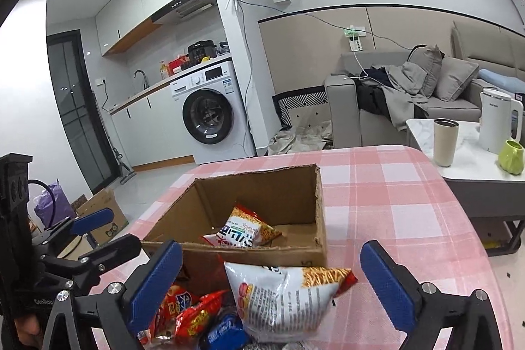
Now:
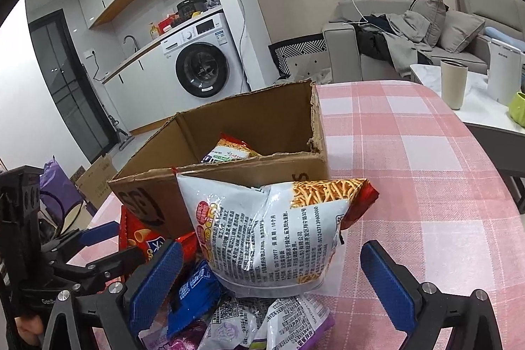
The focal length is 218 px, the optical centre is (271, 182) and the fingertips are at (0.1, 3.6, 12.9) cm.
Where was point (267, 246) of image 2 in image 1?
[285, 311]
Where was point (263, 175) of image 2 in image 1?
[280, 260]
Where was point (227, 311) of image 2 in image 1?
out of view
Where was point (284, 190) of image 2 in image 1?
[297, 274]
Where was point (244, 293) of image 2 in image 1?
[265, 339]
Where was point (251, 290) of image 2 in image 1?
[270, 337]
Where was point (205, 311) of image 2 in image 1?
out of view
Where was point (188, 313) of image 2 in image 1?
out of view
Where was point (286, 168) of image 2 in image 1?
[297, 257]
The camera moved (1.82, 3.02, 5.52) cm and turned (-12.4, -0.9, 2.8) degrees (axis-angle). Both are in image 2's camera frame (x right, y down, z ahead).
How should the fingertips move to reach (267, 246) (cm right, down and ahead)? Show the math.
In image 1: (285, 311)
Lens distortion: too large to triangulate
Depth by eye ~ 9.9 cm
Right of the camera = (x - centre x) * depth / focal length = (267 - 271) * 9.9 / 218 = -0.2 cm
Down from the camera = (y - centre y) * depth / focal length = (246 - 182) * 9.9 / 218 = 2.9 cm
Offset = (right, down, depth) - fingertips = (-0.2, 2.9, 9.9) - (0.1, 3.6, 12.9) = (-0.3, -0.7, -3.0) cm
Would the fingertips close on that exact spot? maybe
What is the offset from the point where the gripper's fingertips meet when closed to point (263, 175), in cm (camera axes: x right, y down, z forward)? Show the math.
In image 1: (280, 260)
Lens distortion: too large to triangulate
Depth by eye ~ 12.7 cm
Right of the camera = (x - centre x) * depth / focal length = (263 - 271) * 12.7 / 218 = -0.5 cm
Down from the camera = (y - centre y) * depth / focal length = (175 - 182) * 12.7 / 218 = -0.4 cm
Offset = (right, down, depth) - fingertips = (-0.5, -0.4, 12.7) - (0.1, 3.6, 12.9) = (-0.6, -4.0, -0.2) cm
Would the fingertips close on that exact spot? no
